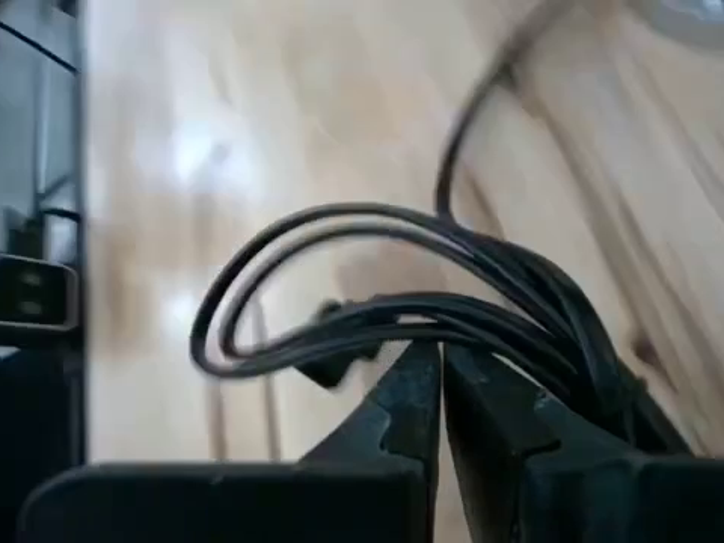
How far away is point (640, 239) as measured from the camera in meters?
0.14

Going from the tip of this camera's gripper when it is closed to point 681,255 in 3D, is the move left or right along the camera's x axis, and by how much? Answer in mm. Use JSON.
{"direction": "right", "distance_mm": 70}

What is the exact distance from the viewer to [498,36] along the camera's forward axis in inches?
7.16

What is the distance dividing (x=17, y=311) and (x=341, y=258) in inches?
8.08

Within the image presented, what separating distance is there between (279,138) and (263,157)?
13 millimetres

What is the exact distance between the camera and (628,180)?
144mm

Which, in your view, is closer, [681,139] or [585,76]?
[681,139]

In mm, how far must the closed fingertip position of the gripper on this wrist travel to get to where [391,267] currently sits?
87

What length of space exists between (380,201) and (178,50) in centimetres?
21.1

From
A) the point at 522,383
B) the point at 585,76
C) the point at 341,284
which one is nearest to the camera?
the point at 522,383

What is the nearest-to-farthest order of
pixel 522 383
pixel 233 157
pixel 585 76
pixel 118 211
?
pixel 522 383 → pixel 585 76 → pixel 233 157 → pixel 118 211

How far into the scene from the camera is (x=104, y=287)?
32.3cm

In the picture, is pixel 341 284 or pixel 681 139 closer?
pixel 681 139

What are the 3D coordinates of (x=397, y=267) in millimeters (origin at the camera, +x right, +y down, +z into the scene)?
(14, -1, 190)

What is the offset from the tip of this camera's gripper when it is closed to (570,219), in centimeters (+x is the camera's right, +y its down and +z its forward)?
(4.7, -3.6, 4.5)

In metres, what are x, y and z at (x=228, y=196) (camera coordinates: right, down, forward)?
(-0.069, -0.039, 0.263)

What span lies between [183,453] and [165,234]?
0.400 feet

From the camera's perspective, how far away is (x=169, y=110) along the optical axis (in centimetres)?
31.8

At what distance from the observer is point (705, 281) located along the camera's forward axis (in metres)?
0.13

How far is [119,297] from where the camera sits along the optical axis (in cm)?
30.9

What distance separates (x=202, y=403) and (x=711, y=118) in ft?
0.77

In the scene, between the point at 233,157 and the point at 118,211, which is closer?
the point at 233,157

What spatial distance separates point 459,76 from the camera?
189 millimetres

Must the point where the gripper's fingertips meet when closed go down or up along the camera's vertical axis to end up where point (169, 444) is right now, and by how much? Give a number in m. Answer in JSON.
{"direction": "down", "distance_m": 0.068}

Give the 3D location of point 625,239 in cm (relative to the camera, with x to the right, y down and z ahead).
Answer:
(7.9, -1.0, 14.1)

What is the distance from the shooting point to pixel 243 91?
0.898 ft

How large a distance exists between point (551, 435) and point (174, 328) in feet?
0.80
